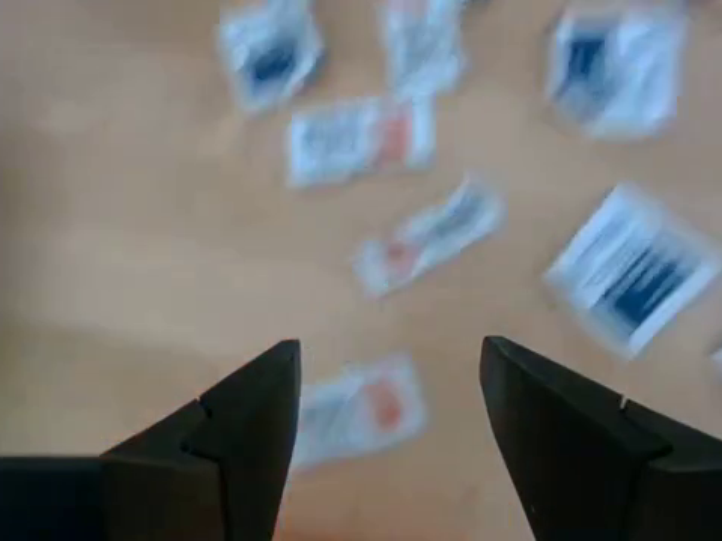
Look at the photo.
the spot at pixel x=29, y=149 vs the spot at pixel x=498, y=290 nearer: The spot at pixel x=498, y=290
camera range to the packets seen at x=634, y=271: 19.8 cm
proximity winner the spot at pixel x=704, y=499 vs the spot at pixel x=369, y=417: The spot at pixel x=704, y=499
